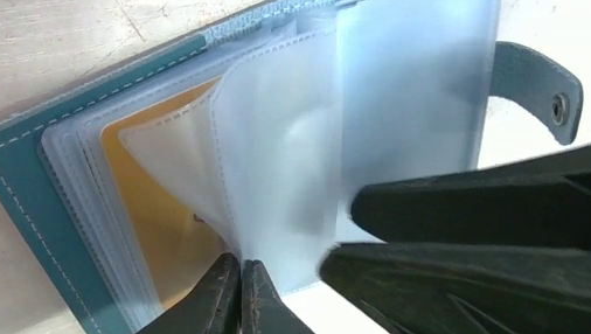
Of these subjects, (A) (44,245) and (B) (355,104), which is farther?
(B) (355,104)

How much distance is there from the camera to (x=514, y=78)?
188 millimetres

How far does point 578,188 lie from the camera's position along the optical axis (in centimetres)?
13.9

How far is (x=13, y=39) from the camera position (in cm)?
10.0

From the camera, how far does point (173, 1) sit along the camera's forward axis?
0.119 meters

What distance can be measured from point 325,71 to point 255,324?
0.085m

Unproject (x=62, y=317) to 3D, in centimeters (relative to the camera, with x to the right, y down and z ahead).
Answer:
(-6.7, 4.3, 13.7)

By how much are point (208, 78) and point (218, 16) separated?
1.5cm

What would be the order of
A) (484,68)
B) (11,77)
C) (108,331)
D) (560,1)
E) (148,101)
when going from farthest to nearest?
(560,1), (484,68), (108,331), (148,101), (11,77)

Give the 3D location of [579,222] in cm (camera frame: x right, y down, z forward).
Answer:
(7.9, 1.6, 14.4)

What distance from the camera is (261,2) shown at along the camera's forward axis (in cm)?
13.4

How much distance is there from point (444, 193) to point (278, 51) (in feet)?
0.213

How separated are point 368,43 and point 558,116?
7.3 centimetres

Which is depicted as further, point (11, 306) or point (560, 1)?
point (560, 1)

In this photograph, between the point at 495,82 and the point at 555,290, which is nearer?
the point at 555,290

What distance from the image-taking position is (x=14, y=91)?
104 mm

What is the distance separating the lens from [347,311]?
0.791 feet

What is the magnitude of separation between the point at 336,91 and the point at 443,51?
41 mm

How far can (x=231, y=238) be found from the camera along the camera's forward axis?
0.151 meters

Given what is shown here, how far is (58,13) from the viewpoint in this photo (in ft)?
0.340

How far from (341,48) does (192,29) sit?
0.048 meters

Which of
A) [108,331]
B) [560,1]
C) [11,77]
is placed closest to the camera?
[11,77]

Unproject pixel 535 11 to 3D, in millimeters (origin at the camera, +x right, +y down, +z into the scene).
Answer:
(100, -65, 225)
